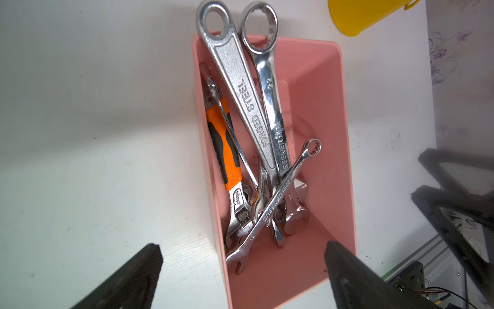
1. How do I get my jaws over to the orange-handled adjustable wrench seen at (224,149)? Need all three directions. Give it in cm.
I'd say 2.3 centimeters left, 0.1 centimeters up and 11.6 centimeters forward.
